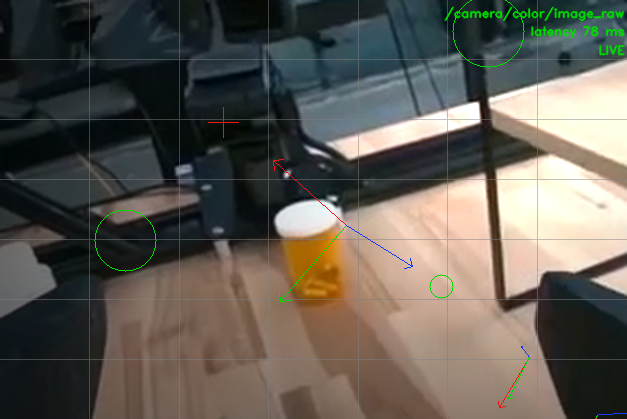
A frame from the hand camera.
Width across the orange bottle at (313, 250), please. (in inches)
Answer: about 1.7 inches
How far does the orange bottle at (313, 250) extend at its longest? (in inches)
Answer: about 3.0 inches
